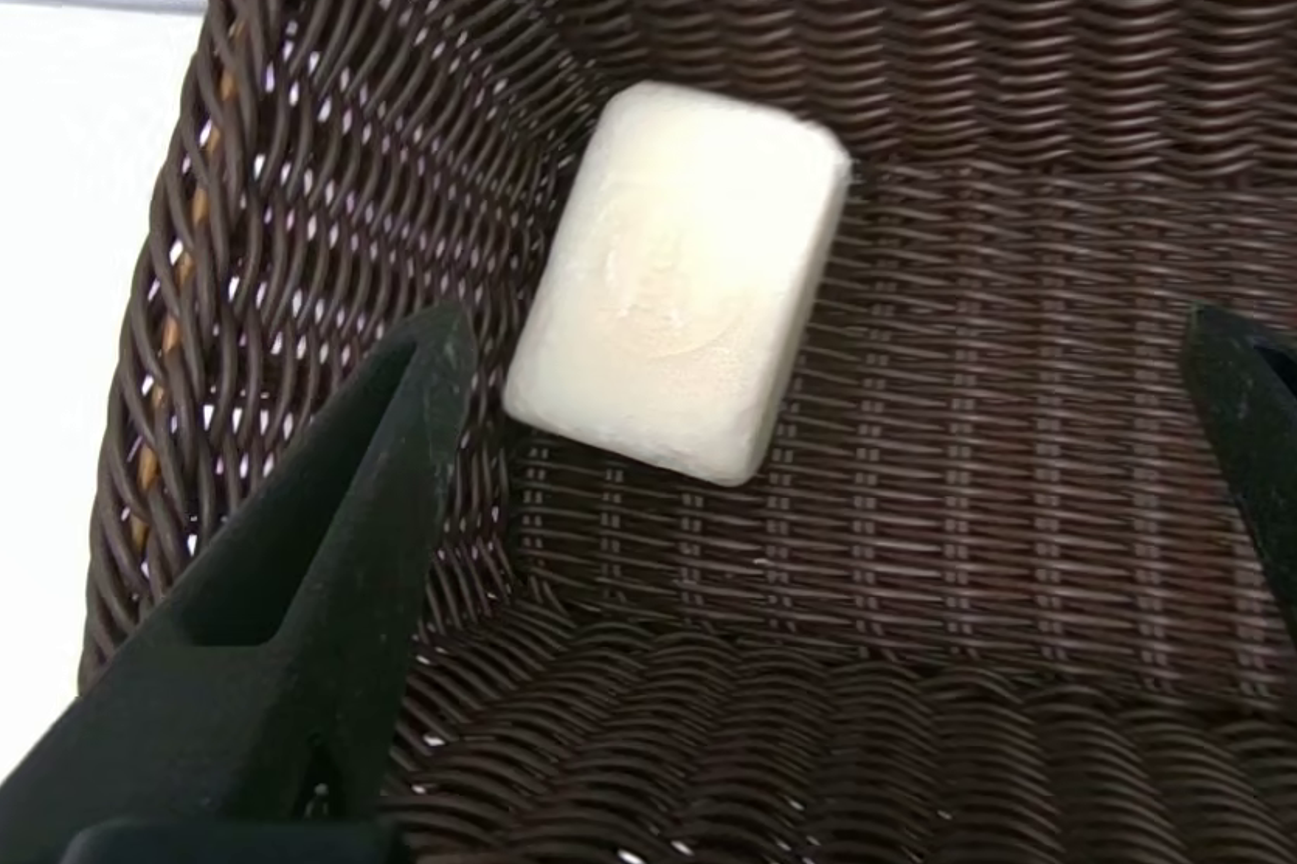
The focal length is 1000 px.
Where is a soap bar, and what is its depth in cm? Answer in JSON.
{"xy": [650, 371], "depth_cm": 23.5}
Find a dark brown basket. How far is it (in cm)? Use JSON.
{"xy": [1277, 61], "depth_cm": 20.8}
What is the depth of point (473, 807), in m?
0.17
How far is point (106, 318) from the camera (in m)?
0.31
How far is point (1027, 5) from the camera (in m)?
0.20
